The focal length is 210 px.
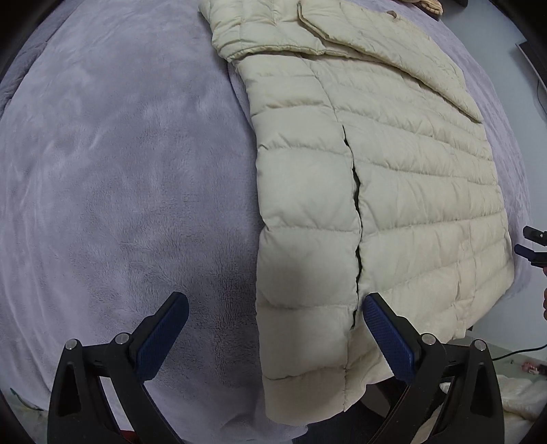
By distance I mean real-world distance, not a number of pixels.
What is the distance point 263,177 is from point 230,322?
102mm

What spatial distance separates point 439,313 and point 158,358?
0.694ft

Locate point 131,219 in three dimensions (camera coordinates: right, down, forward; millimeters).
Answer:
(-107, -10, 130)

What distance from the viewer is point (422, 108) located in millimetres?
164

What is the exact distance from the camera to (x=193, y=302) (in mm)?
135

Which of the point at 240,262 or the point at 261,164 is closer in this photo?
the point at 261,164

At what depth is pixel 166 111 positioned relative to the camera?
13.7cm

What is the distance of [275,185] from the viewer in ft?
0.338

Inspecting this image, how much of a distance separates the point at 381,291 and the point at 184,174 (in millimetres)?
155

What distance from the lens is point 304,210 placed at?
0.340 feet

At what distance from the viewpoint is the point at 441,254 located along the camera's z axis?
14.0 cm

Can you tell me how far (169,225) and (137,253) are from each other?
34 millimetres

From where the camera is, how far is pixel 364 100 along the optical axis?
0.130m

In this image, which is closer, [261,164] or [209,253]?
[261,164]

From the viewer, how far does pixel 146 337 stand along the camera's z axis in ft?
0.213

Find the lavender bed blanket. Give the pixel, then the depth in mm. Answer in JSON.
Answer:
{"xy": [120, 170], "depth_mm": 129}

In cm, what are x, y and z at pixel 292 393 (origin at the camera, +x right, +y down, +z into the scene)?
(1.0, 9.3, 9.5)
